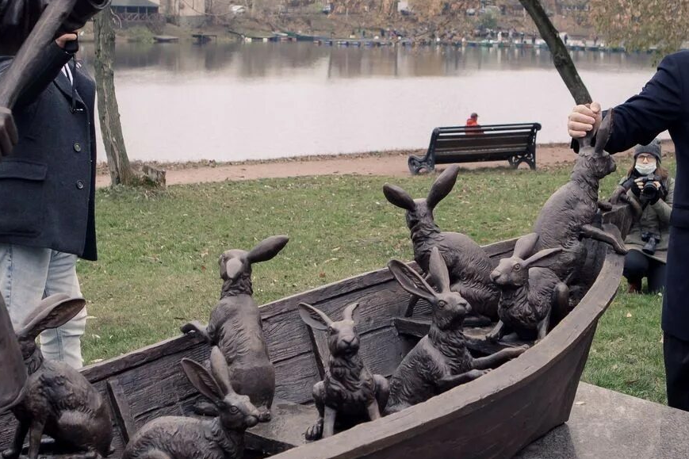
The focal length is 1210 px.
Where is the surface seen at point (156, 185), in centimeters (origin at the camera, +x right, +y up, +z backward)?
(-235, 56, -1546)

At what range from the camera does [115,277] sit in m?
9.91

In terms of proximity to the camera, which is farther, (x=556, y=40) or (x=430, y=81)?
(x=430, y=81)

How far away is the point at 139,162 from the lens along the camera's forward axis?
18367 mm

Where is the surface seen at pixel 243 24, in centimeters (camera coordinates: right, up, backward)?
(-305, 627, -3724)

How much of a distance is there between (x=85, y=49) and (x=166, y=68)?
21.0 meters

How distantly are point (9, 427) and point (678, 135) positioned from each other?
252cm

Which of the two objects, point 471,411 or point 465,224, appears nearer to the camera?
point 471,411

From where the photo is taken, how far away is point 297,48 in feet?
220

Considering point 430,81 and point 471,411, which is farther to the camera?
point 430,81

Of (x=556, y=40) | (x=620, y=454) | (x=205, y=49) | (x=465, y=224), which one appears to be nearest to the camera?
(x=620, y=454)

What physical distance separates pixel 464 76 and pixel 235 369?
39.2m

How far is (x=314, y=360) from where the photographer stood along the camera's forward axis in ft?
15.8

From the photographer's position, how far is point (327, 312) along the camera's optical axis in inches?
192

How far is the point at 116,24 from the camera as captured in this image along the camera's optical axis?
16692 millimetres

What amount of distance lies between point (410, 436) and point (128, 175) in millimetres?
12529

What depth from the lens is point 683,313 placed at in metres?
4.38

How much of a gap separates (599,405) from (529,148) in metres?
13.8

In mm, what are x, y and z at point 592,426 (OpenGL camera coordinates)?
(924, -735, -4454)

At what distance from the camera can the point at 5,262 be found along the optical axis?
16.8 feet

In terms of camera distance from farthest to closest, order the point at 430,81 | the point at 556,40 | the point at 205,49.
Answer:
the point at 205,49 > the point at 430,81 > the point at 556,40

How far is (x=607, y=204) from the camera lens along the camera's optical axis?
4.92m

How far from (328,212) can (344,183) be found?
2766 mm
